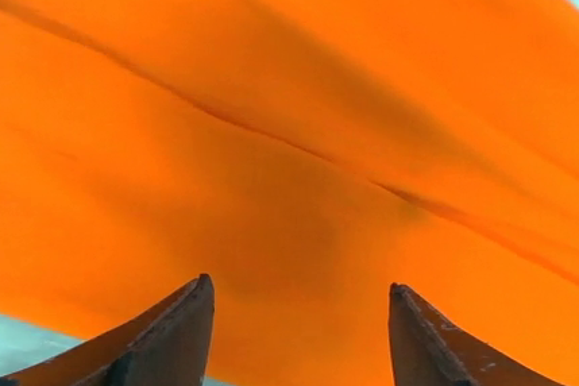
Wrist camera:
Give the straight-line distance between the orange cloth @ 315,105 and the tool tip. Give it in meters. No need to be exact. The fingertips are 0.08 m from the orange cloth @ 315,105.
